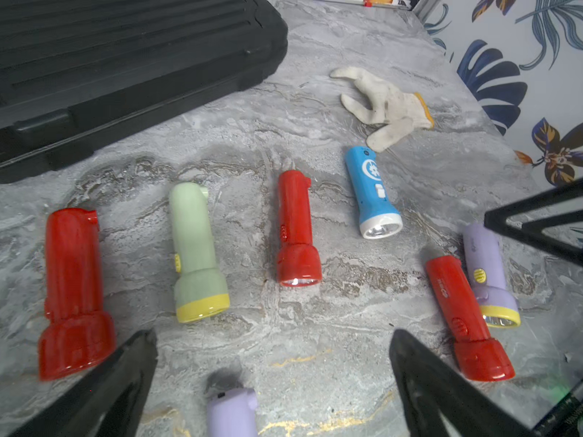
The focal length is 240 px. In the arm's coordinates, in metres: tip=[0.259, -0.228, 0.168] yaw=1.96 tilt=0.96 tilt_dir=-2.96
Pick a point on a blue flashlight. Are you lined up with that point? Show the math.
Blue flashlight: pixel (381, 219)
Where the gripper would land, going straight down: (227, 341)
Offset right in the picture ≈ 0.160 m
Offset up in the picture ≈ 0.115 m
Picture right, in the arm's axes = (cos(yaw), sin(yaw)) = (cos(1.96), sin(1.96)) = (-0.379, 0.925)
Picture up, in the arm's axes = (-sin(yaw), cos(yaw)) = (-0.925, -0.379)
Move = offset right × picture right + offset up × picture up = 0.160 × (-0.379, 0.925) + 0.115 × (-0.925, -0.379) = (-0.167, 0.104) m
Target = tip + move = (0.259, -0.228) + (-0.167, 0.104) = (0.092, -0.124) m
Distance to move = √((-0.167)² + 0.104²) = 0.197 m
Lined up (within 0.02 m)? 0.197 ≥ 0.02, so no
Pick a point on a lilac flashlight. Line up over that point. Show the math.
Lilac flashlight: pixel (495, 299)
Where the gripper would land, going straight down: (227, 341)
Offset right in the picture ≈ 0.299 m
Offset up in the picture ≈ 0.037 m
Picture right, in the arm's axes = (cos(yaw), sin(yaw)) = (cos(1.96), sin(1.96)) = (-0.379, 0.925)
Picture up, in the arm's axes = (-sin(yaw), cos(yaw)) = (-0.925, -0.379)
Move = offset right × picture right + offset up × picture up = 0.299 × (-0.379, 0.925) + 0.037 × (-0.925, -0.379) = (-0.148, 0.263) m
Target = tip + move = (0.259, -0.228) + (-0.148, 0.263) = (0.111, 0.035) m
Distance to move = √((-0.148)² + 0.263²) = 0.302 m
Lined up before moving (within 0.02 m)? 0.302 ≥ 0.02, so no
